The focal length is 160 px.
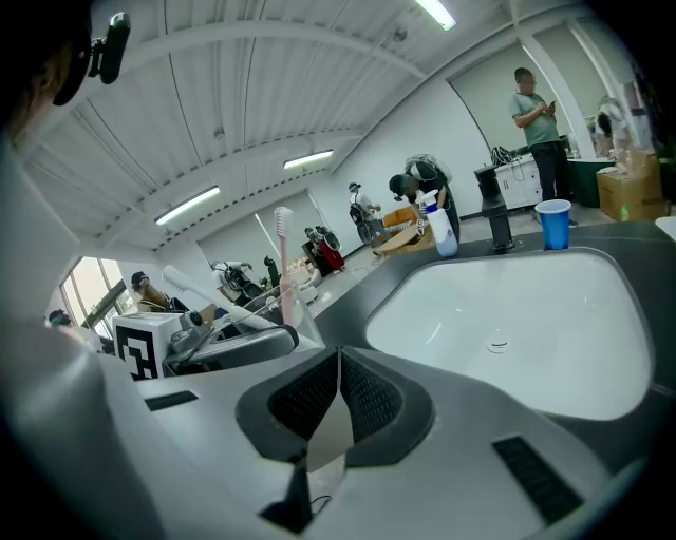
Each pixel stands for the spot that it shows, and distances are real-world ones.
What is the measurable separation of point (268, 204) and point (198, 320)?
184.47 inches

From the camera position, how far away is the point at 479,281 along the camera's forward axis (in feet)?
0.83

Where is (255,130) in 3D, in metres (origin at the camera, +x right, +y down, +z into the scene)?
(-1.253, -2.058, 1.754)

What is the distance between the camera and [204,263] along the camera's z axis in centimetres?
332.2

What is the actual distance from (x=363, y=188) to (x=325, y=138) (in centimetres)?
187.3

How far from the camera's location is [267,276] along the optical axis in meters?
4.11

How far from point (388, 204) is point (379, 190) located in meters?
0.43

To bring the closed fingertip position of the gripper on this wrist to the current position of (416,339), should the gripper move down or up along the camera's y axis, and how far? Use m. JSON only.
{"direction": "down", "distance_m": 0.056}

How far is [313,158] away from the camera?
290.5 cm

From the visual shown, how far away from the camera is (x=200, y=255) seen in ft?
10.74

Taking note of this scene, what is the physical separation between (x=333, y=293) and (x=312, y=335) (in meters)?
2.76

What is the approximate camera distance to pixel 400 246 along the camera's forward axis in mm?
1855

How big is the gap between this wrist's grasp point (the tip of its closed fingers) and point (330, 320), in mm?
311

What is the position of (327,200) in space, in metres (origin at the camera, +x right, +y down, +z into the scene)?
(-0.369, -2.155, 4.828)

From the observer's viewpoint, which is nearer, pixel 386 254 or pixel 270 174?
pixel 386 254

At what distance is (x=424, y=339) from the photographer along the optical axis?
213mm

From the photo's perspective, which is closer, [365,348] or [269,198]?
[365,348]

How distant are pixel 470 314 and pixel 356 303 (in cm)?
27.1

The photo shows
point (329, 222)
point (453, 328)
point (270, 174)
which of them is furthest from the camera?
point (329, 222)

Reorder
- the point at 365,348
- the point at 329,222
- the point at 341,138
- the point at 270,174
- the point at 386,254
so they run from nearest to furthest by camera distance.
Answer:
the point at 365,348 < the point at 386,254 < the point at 341,138 < the point at 270,174 < the point at 329,222

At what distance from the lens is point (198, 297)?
125.72 inches

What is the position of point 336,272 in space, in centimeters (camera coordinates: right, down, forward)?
(-8.1, 10.4, 408.9)

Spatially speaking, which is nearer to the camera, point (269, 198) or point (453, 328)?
point (453, 328)

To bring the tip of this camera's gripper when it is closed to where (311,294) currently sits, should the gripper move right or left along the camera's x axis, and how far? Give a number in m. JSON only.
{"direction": "left", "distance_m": 0.549}

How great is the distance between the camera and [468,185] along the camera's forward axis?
2.31 m

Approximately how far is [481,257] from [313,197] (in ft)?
16.32

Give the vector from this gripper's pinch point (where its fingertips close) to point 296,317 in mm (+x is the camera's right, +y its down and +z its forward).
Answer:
(-39, 0, 57)
